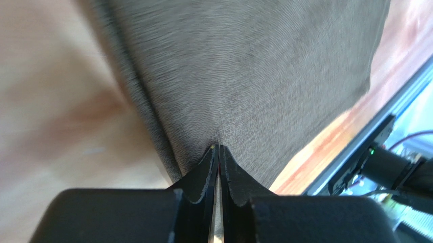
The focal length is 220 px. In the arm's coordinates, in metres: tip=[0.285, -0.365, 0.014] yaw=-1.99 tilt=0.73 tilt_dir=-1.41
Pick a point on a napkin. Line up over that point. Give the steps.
Napkin: at (244, 66)
Where the gripper would land: (213, 147)
Gap right in the image ~ 0.023 m
Gap up in the image ~ 0.054 m
Image right, in the arm's axes = (cos(yaw), sin(yaw)) = (cos(-1.99), sin(-1.99)) = (-0.407, -0.913)
Image up, in the arm's axes = (-sin(yaw), cos(yaw)) = (0.913, -0.407)
Move = gap right * image right + gap up * image up = 0.023 * (-0.407, -0.913) + 0.054 * (0.913, -0.407) = (0.040, -0.043) m
Goal = tip + move = (0.285, -0.365) + (0.040, -0.043) = (0.325, -0.408) m
Distance to move = sqrt(0.040**2 + (-0.043)**2) = 0.059 m
Already lined up (within 0.02 m)? 0.059 >= 0.02, so no
